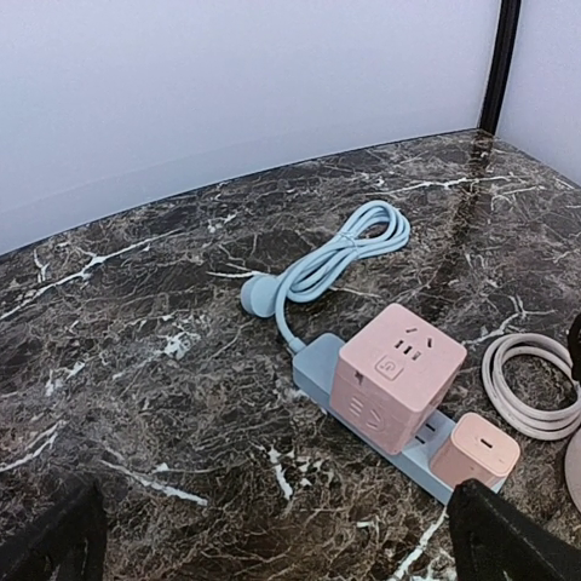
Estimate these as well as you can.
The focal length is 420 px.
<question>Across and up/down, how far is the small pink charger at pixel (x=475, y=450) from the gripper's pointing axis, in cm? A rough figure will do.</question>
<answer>The in-plane displacement from the gripper axis to the small pink charger at pixel (x=475, y=450) amounts to 11 centimetres to the right and 7 centimetres down.</answer>
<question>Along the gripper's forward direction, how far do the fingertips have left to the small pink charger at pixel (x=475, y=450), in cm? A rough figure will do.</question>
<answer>It's 8 centimetres.</answer>
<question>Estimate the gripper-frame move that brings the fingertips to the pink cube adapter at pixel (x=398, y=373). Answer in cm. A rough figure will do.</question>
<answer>Using the gripper's own axes, the move from the fingertips to the pink cube adapter at pixel (x=398, y=373) is 7 centimetres to the right, 4 centimetres down and 12 centimetres forward.</answer>
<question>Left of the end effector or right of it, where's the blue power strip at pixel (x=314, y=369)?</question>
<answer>Confirmed: right.</answer>
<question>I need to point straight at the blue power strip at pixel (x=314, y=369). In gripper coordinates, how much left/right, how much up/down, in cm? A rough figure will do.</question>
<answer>In gripper coordinates, pointing the fingers straight at the blue power strip at pixel (x=314, y=369) calls for a shift of 3 centimetres to the right and 8 centimetres down.</answer>
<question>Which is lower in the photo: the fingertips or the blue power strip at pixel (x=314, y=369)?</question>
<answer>The fingertips are lower in the photo.</answer>
